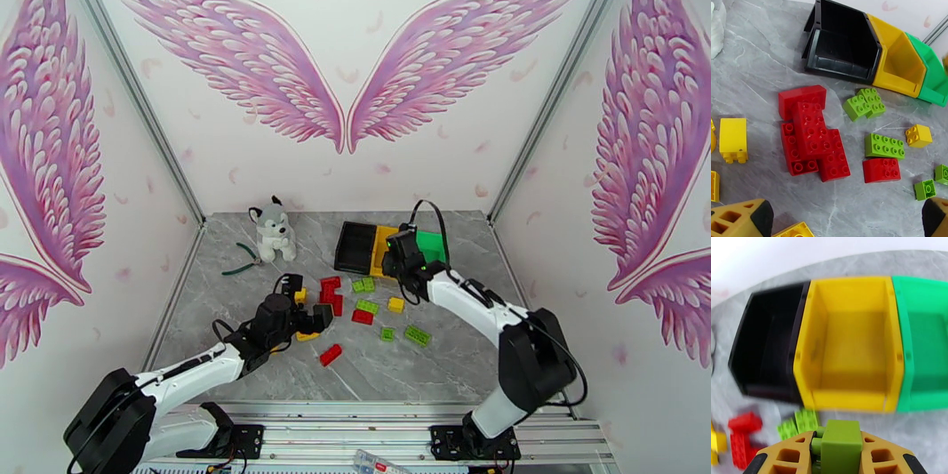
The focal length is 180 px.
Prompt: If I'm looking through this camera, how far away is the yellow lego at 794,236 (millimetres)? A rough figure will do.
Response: 144 millimetres

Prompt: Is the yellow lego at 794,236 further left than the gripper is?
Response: yep

